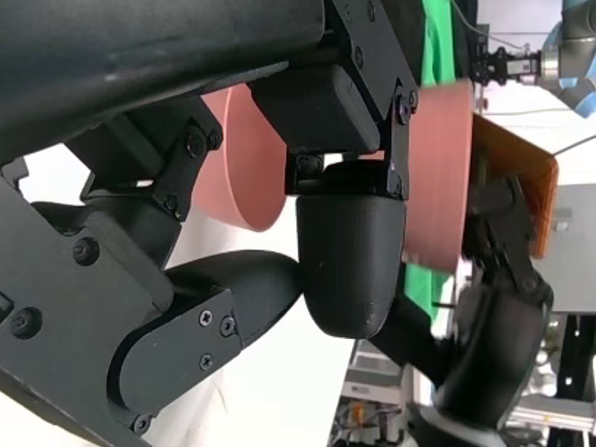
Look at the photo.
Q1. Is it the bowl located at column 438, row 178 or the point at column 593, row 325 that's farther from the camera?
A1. point at column 593, row 325

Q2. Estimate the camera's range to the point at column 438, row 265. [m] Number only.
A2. 0.303

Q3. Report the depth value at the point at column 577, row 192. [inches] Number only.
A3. 67.5

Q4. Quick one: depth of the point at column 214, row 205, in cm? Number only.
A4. 35.3

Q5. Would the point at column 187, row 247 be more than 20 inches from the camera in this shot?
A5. No.

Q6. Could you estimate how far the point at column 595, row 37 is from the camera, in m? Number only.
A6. 1.188

